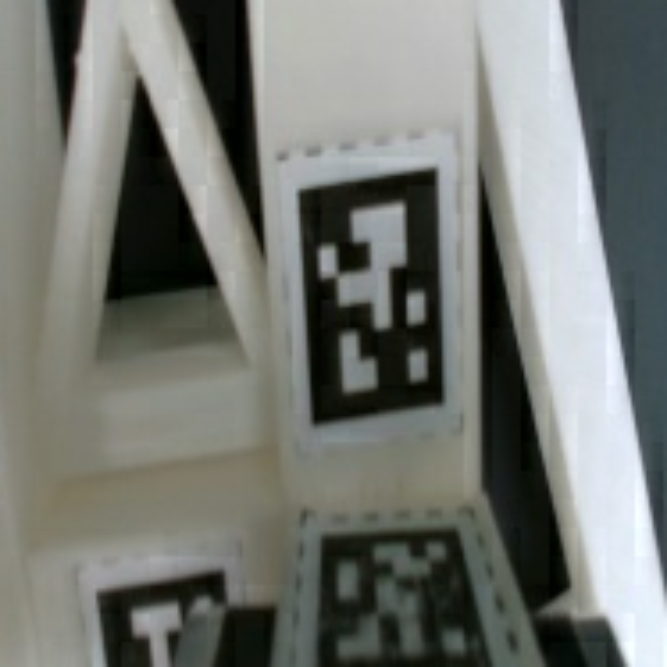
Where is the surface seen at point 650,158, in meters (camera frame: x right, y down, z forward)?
(0.095, -0.030, 0.167)

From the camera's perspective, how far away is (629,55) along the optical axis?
0.163 metres

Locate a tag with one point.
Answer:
(379, 287)

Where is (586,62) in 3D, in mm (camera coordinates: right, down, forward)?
(74, -44, 162)

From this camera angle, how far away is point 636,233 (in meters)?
0.170

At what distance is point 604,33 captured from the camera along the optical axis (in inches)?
6.36

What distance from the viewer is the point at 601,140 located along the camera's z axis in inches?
6.50

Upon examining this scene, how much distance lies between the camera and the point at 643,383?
176 millimetres

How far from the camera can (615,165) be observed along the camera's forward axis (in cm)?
16.7

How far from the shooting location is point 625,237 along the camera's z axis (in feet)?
0.556

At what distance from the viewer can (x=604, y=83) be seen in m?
0.163
